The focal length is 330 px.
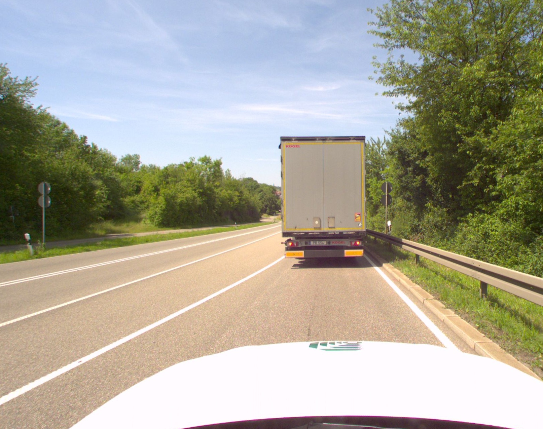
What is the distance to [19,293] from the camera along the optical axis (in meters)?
7.97

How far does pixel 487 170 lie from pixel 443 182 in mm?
5205

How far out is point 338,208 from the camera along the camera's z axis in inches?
386

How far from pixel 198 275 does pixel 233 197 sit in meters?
70.7

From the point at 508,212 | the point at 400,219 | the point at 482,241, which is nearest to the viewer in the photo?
the point at 508,212

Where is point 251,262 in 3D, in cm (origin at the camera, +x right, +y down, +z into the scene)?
(-59, 165, 1176)

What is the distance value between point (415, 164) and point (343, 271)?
343 inches

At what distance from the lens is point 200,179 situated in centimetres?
5925

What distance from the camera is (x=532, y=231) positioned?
7341 millimetres

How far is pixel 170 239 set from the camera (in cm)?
2692

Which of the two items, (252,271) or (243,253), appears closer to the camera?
(252,271)

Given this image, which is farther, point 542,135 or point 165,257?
point 165,257

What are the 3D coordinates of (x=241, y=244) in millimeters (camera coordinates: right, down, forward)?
(-1608, 1749, 19819)

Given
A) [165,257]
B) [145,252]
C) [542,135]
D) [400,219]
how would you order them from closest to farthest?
[542,135] < [165,257] < [145,252] < [400,219]

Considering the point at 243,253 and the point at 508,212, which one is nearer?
the point at 508,212

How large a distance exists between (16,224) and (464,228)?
2861 cm

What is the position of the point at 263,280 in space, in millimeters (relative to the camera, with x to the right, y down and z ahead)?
(-130, 1605, 8235)

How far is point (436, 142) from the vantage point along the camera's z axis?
39.2ft

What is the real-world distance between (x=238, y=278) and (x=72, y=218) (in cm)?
2684

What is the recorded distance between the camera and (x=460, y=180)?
12.4m

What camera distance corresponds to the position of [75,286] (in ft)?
27.8

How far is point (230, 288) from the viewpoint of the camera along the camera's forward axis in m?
7.49

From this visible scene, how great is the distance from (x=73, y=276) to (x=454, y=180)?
13.6m
